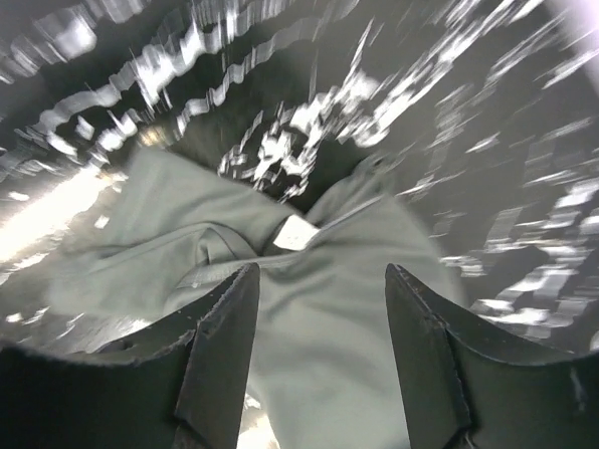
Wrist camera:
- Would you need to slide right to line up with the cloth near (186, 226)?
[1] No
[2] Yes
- 1
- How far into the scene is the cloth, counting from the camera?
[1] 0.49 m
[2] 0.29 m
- 2
